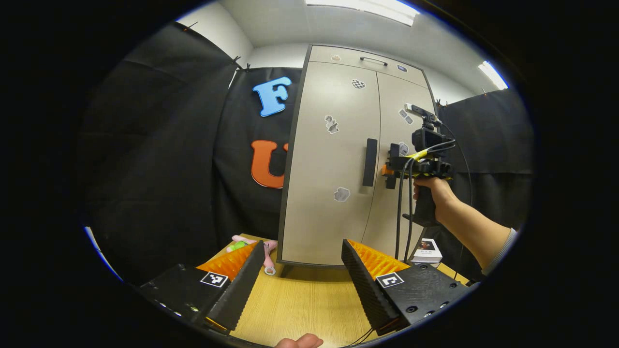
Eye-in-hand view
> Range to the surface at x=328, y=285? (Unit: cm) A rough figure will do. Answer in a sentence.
I'd say 43 centimetres.
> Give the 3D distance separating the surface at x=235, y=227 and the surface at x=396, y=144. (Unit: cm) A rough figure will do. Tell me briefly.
94 centimetres
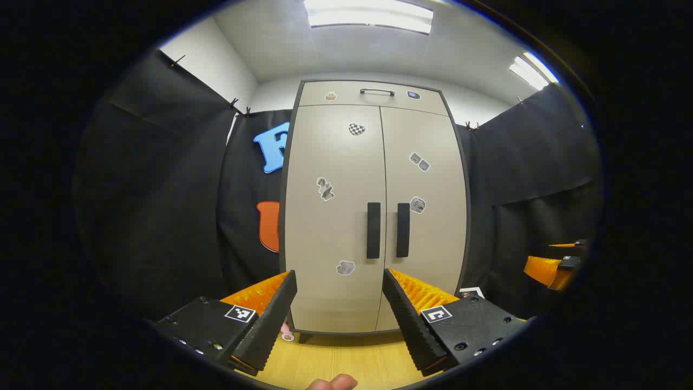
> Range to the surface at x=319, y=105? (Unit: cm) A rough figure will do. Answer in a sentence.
I'd say 43 centimetres.
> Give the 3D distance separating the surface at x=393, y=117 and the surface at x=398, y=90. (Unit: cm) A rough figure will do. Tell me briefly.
15 centimetres
